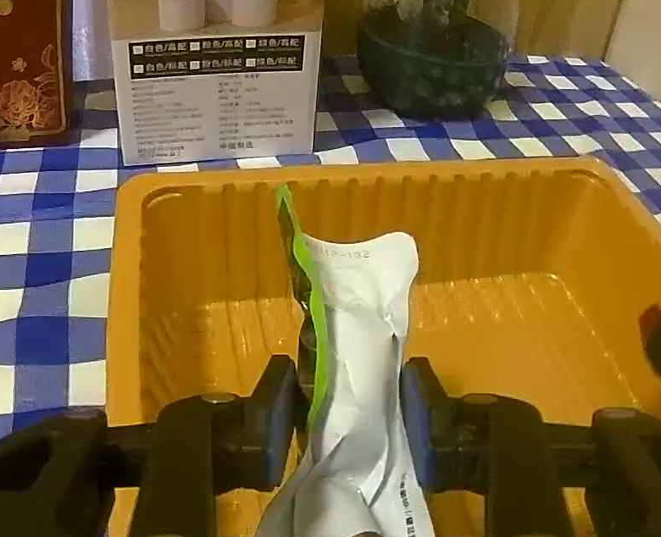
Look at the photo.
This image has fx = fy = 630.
Camera-to-spot at pixel [580, 423] range? Answer: 286 millimeters.
is the spot at pixel [513, 256] more distant from the lens than the spot at pixel [199, 359]
True or false? Answer: True.
In this image, is the spot at pixel [151, 91] over 300 millimeters away from the camera? True or false? Answer: True.
If I'm looking through this camera, how far away is the spot at pixel [647, 7]? Answer: 581 millimeters.
